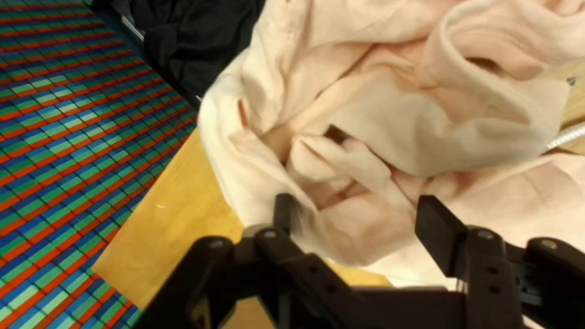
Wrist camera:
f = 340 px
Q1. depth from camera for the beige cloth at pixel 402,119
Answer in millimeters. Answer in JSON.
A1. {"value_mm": 158}

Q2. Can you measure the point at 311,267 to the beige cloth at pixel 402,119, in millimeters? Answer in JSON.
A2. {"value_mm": 93}

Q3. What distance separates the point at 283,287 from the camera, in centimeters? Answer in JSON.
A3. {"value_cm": 10.0}

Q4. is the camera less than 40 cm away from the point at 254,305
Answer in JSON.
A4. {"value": true}

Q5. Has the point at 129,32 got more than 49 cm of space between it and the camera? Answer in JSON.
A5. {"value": true}

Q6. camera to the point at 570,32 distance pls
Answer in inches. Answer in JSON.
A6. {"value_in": 5.4}

